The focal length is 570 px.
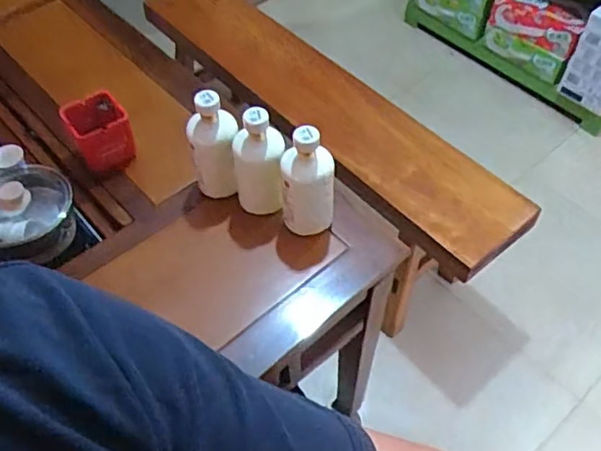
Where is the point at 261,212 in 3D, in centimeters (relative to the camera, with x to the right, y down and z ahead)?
(-6.6, -2.2, 98.9)

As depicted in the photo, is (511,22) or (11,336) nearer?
(11,336)

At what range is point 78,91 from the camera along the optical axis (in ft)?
3.83

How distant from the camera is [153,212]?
1.02 metres

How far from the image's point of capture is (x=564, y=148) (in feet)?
7.72

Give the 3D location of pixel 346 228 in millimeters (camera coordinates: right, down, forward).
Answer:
(78, 5, 969)

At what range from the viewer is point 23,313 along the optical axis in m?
0.22

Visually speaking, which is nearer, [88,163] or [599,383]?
[88,163]

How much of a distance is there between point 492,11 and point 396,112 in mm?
945

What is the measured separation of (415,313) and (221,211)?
1.01 metres

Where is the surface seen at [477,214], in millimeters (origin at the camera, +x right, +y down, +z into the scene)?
(410, -26, 1332)

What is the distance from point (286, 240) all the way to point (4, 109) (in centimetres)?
71.0

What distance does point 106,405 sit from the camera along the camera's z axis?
0.22 m

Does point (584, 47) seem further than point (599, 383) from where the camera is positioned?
Yes

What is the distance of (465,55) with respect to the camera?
2.55 meters

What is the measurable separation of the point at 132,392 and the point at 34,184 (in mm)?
852

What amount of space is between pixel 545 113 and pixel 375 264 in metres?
1.82

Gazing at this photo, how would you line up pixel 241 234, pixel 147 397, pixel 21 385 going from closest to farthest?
1. pixel 21 385
2. pixel 147 397
3. pixel 241 234

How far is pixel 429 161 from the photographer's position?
1.49 m

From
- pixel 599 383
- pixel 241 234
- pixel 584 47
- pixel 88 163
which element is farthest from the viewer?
pixel 584 47

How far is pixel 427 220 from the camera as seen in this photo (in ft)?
4.44

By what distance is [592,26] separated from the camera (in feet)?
6.80
